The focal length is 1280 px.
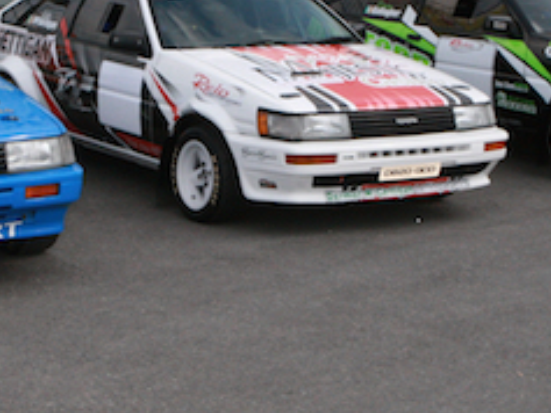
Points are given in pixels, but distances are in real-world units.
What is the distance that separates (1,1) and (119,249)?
673cm

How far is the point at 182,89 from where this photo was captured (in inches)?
307

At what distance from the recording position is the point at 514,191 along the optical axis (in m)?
8.90

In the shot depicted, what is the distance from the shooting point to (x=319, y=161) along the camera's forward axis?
7.20 meters

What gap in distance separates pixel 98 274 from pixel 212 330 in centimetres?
114

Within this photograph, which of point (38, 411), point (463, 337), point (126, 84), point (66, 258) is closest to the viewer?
point (38, 411)

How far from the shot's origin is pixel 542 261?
6923 mm

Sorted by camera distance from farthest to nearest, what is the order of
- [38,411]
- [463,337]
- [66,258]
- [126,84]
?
[126,84]
[66,258]
[463,337]
[38,411]

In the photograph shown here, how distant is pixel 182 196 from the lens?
25.7ft

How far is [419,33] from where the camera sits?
10322mm

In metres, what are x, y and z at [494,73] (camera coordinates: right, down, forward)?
(1.66, -1.02, 9.72)

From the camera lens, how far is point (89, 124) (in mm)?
8836

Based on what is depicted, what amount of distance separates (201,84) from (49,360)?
2.88 meters

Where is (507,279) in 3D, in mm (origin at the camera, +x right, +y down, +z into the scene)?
(1171, 366, 6523)

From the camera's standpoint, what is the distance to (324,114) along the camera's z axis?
727 cm

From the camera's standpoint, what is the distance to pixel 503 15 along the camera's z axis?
9681 millimetres

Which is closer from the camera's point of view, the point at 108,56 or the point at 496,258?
the point at 496,258

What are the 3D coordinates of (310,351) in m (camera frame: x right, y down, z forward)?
(0.14, 0.60, 5.34)

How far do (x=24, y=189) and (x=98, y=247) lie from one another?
1.11 meters

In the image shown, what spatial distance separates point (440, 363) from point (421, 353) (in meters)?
0.13

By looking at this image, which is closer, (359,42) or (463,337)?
(463,337)

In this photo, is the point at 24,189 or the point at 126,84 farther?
the point at 126,84

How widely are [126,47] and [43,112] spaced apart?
198cm
